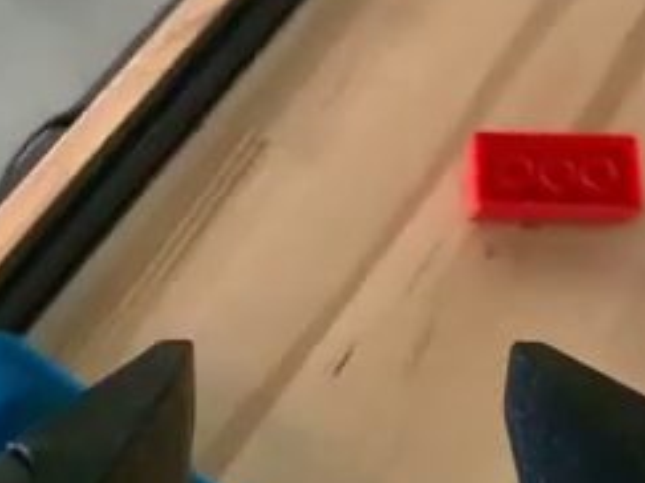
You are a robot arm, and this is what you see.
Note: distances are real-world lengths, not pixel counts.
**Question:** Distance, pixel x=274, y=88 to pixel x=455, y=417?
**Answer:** Somewhere around 6 in.

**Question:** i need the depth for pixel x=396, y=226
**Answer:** 14 in.

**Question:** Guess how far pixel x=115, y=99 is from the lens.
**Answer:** The depth is 14 in.

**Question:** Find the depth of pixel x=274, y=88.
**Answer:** Somewhere near 15 in.

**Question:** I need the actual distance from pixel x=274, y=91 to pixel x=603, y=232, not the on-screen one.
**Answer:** Roughly 6 in in a straight line.

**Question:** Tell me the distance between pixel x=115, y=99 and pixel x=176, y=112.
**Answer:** It's about 1 in.

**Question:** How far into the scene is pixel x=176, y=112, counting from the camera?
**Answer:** It's roughly 14 in from the lens.

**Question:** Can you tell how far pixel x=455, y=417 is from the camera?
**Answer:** Close to 13 in.

